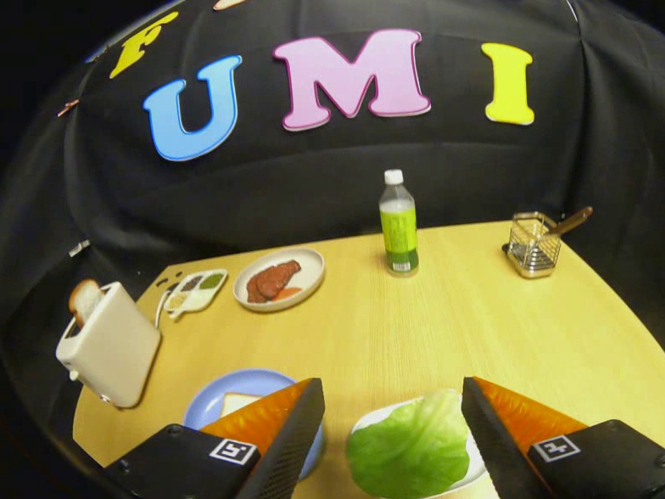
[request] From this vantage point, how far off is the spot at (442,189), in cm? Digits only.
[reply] 66.8
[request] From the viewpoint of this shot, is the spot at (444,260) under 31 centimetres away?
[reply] No.
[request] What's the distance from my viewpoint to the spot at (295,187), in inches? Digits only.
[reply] 27.5
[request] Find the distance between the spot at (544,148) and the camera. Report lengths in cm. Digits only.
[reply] 56.1
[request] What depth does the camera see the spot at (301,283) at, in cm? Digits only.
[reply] 55.7
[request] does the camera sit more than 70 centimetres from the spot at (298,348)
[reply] No.
